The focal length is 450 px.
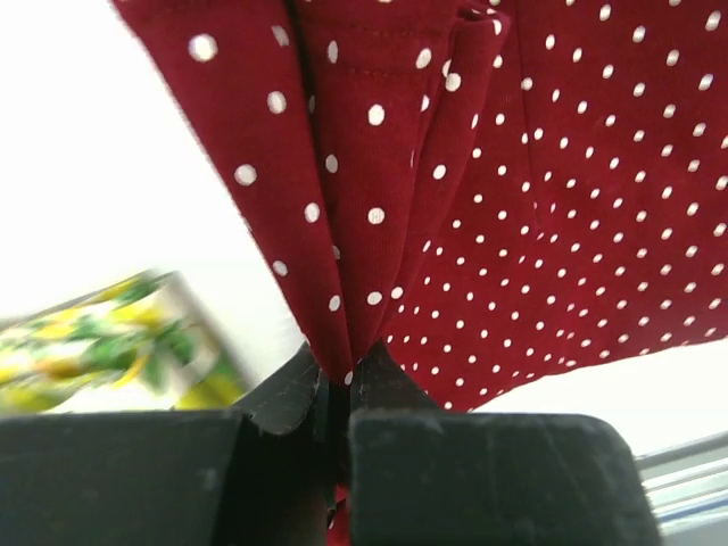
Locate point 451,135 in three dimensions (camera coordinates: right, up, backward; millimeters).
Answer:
(24, 41, -127)

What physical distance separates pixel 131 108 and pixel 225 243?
5.7 cm

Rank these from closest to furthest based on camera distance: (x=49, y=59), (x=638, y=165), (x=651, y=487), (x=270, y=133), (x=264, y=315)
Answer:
(x=270, y=133) < (x=49, y=59) < (x=638, y=165) < (x=264, y=315) < (x=651, y=487)

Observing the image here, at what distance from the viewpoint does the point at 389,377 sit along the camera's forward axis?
0.09 m

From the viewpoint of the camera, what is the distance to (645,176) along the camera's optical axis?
167 millimetres

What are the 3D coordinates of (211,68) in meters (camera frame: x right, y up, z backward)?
(-0.031, 0.041, -0.086)

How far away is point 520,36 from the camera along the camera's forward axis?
0.441 feet

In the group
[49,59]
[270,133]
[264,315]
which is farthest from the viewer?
[264,315]

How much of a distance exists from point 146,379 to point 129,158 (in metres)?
0.08

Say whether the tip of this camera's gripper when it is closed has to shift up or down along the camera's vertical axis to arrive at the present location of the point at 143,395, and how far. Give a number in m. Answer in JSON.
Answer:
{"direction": "down", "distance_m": 0.028}

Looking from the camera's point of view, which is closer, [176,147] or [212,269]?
[176,147]

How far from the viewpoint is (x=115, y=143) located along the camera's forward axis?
0.498ft

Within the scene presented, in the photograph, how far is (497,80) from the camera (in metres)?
0.14

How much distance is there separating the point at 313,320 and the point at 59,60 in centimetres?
11.9

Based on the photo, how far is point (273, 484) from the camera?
4.9cm

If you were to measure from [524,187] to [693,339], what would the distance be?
0.12 m

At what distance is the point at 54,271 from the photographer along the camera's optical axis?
17.5 cm

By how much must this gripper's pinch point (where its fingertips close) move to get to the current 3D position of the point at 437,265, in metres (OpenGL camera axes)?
(0.033, 0.022, -0.024)

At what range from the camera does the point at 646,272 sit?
19.0 cm

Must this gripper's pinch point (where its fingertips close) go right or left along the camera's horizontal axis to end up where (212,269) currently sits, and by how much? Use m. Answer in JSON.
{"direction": "left", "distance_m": 0.058}

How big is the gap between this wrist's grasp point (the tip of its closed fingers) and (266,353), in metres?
0.08

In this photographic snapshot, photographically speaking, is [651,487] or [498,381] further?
[651,487]

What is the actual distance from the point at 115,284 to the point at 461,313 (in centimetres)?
14.2

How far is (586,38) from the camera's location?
0.14 meters

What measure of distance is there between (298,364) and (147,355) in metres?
0.10

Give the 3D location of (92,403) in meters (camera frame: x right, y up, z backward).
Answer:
(-0.103, -0.047, -0.166)

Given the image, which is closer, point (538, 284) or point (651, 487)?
point (538, 284)
